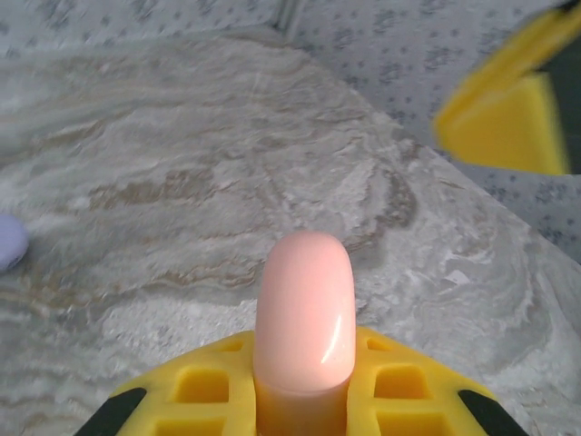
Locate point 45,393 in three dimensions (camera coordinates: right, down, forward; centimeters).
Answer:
(-15.1, 10.6, 21.4)

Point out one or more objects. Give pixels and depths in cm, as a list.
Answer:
- pink case (304, 309): 6.6 cm

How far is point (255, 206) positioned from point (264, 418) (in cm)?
31.3

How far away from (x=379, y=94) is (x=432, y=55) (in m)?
0.117

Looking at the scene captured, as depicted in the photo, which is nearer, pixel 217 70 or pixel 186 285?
pixel 186 285

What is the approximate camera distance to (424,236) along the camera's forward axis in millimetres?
446

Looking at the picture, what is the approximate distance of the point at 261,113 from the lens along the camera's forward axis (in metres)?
0.483

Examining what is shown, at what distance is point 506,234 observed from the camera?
520mm

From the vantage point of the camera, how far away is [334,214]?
41.0 cm

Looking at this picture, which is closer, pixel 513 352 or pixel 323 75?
pixel 513 352

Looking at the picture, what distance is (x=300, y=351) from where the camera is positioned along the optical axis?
0.063 meters

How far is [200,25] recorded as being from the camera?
22.93 inches

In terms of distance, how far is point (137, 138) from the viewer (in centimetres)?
37.1

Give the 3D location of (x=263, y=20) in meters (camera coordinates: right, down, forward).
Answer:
(-0.062, -0.392, 0.700)

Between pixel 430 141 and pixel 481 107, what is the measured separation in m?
0.561

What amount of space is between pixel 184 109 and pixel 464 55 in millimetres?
459

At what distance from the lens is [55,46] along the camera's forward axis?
42.3 cm

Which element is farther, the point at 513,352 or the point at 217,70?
the point at 217,70
